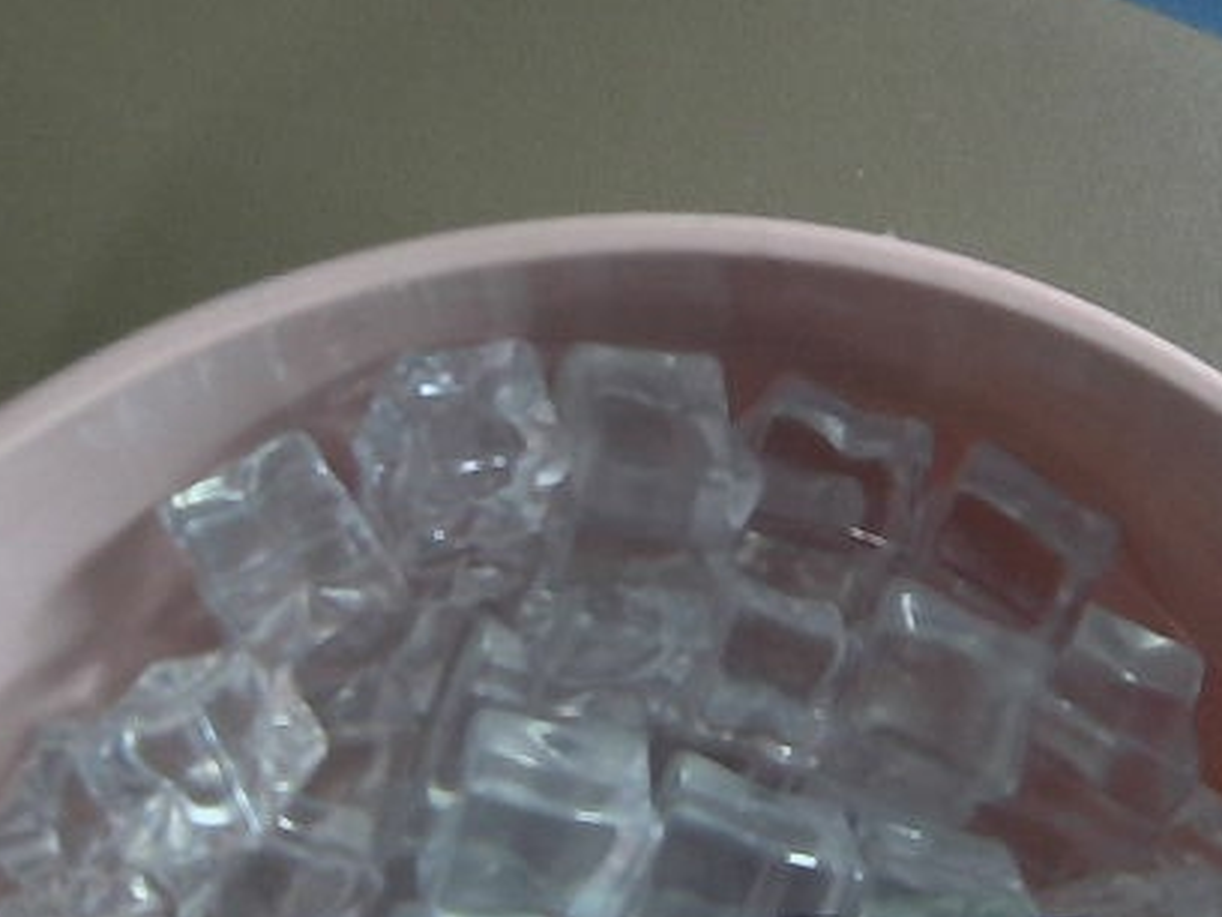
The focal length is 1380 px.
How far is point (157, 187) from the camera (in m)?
0.211
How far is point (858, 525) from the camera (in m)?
0.180
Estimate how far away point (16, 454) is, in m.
0.118
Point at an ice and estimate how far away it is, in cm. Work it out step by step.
Pixel: (1010, 546)
Opposite edges: (929, 493), (1085, 593)
Size in the image = √((1085 - 929)² + (593 - 493)²) = 185 px
Real size ≈ 2.4 cm
Depth = focal length × real size / size in the image = 1380 × 2.4 / 185 = 17.9 cm
